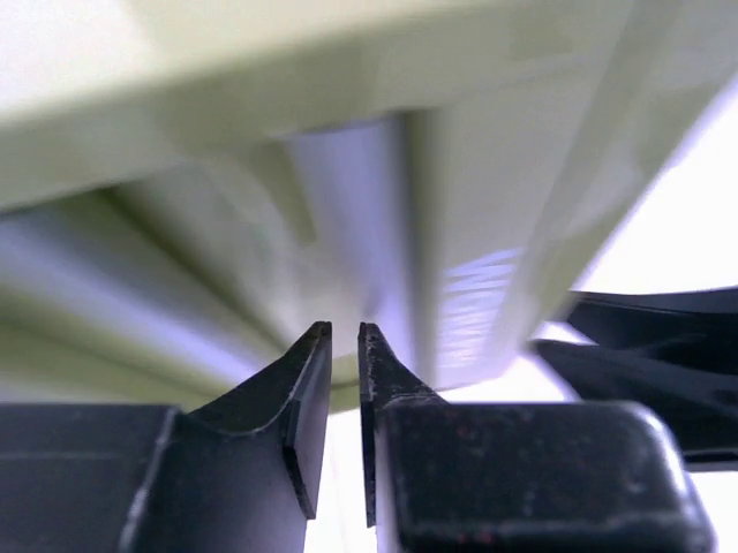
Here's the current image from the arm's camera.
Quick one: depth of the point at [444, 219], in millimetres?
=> About 114 millimetres.
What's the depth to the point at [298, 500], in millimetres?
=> About 83 millimetres.
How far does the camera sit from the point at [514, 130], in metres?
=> About 0.09 metres.
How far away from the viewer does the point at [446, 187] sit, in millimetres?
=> About 101 millimetres.
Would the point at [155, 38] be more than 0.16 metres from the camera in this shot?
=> No.
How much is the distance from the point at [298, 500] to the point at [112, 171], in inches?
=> About 3 inches.
